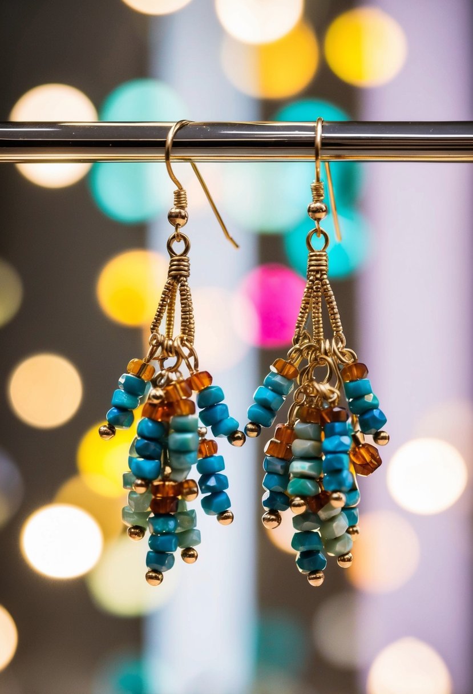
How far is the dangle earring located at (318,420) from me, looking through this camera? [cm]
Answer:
In camera coordinates, the dangle earring located at (318,420) has a depth of 12.2 centimeters.
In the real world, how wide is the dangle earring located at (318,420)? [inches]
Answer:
The span of the dangle earring located at (318,420) from edge to edge is 0.7 inches.
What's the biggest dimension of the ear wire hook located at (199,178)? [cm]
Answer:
Tip to tip, the ear wire hook located at (199,178) measures about 1.8 centimeters.
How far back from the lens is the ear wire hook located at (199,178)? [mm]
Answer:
From the viewpoint of this photo, the ear wire hook located at (199,178) is 129 millimeters away.
